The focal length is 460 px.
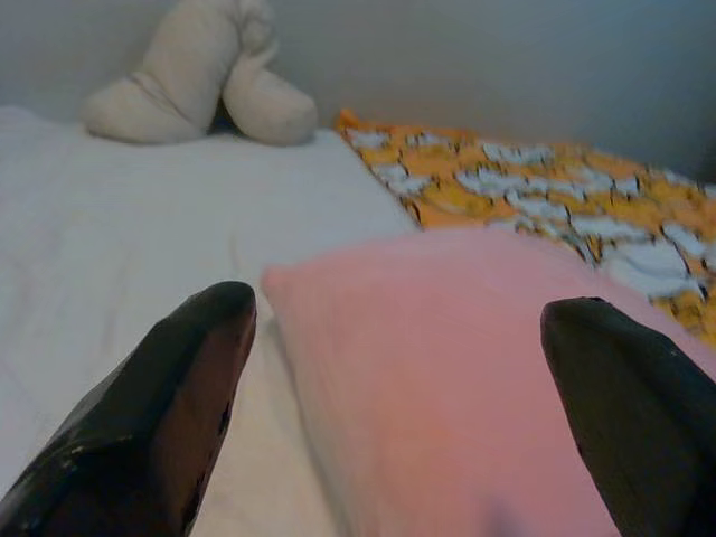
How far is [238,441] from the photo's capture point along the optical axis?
316mm

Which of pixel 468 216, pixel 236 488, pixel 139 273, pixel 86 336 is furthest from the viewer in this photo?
pixel 468 216

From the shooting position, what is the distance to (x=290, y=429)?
329 mm

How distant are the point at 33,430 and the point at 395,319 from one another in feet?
0.852

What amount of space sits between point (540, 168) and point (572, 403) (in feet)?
3.428

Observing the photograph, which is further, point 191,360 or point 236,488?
point 236,488

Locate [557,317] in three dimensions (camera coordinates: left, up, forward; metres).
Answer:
(-0.042, -0.010, 0.096)

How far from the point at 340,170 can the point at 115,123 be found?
45.4 centimetres

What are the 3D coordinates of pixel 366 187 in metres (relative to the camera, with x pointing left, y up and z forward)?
(-0.010, 0.149, 0.823)

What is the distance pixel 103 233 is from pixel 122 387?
589mm

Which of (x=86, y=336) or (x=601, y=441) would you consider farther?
(x=86, y=336)

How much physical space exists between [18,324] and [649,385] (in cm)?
48.4

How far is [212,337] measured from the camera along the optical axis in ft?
0.253

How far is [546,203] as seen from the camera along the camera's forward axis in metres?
0.827

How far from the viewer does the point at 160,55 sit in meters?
0.928

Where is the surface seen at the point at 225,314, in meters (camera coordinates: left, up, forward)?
(0.026, -0.008, 0.087)

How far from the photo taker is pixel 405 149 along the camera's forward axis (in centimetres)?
105.8

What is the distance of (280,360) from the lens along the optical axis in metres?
0.390

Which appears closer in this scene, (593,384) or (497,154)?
(593,384)

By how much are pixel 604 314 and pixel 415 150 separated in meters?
1.015

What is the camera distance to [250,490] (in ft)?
0.936

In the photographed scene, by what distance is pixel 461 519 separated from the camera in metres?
0.167

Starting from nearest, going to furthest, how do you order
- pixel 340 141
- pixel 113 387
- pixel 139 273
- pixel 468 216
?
pixel 113 387 < pixel 139 273 < pixel 468 216 < pixel 340 141
